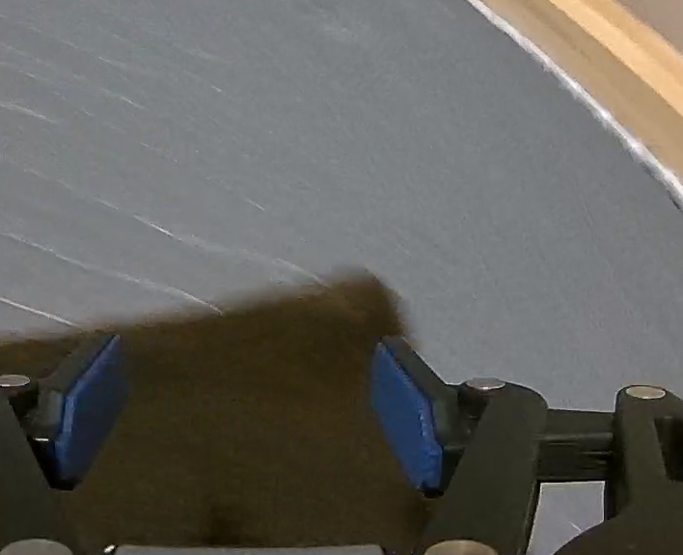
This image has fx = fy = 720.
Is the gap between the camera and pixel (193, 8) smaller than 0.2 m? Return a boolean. false
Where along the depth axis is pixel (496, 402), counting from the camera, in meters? Somewhere near 0.098 m.
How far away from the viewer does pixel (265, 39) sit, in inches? I'd say 18.2 in.
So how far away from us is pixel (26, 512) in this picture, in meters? Roughly 0.064 m.
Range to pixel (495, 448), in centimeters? I'd say 8.4 cm.
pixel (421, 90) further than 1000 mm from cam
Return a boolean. false
